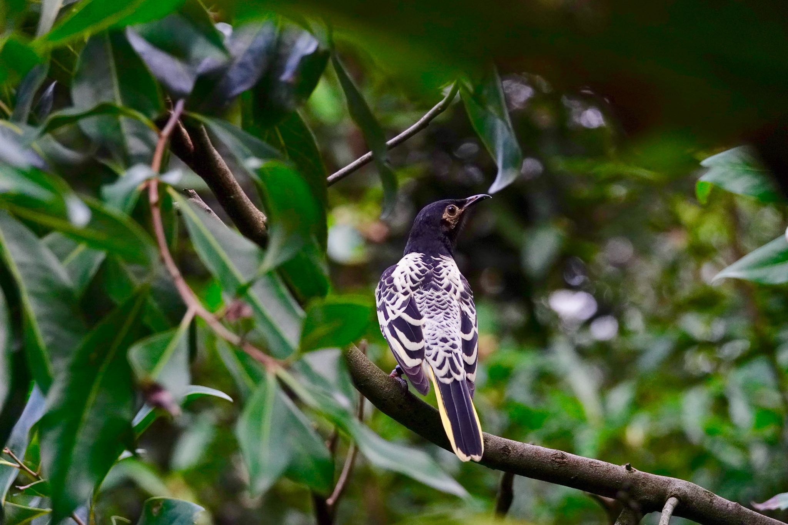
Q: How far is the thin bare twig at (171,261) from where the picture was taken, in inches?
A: 30.8
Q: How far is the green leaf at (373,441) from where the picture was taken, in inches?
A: 29.3
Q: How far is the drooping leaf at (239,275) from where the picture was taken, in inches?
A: 31.5
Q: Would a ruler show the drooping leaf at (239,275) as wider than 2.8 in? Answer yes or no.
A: no
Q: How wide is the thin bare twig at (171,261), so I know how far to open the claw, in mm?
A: 7
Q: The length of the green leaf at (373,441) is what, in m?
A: 0.153
